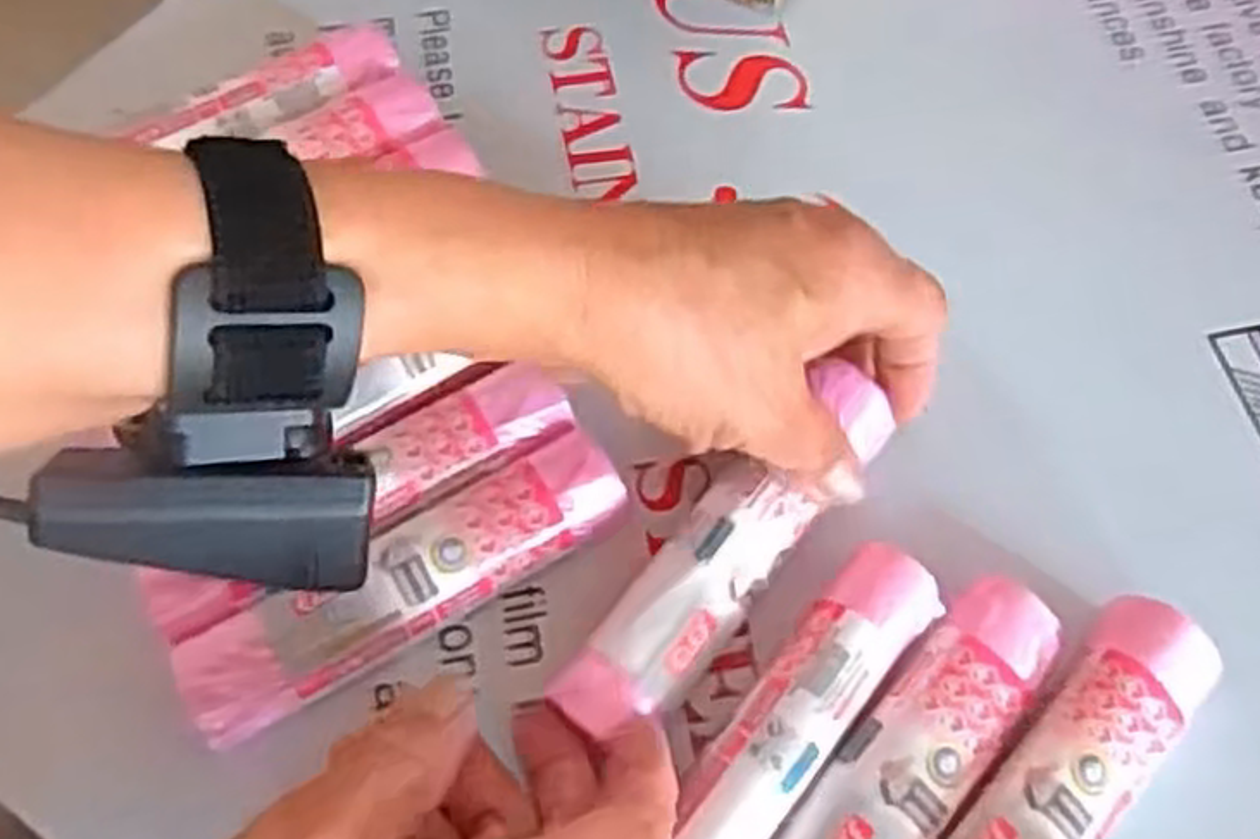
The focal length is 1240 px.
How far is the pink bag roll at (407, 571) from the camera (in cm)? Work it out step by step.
Endpoints: (185, 708), (615, 472)
True size ≈ 13.3 cm
Size in the image = √((615 − 185)² + (708 − 472)²) = 491 px
Distance from the camera = focal length × true size ÷ size in the image = 1240 × 13.3 ÷ 491 = 33.6 cm
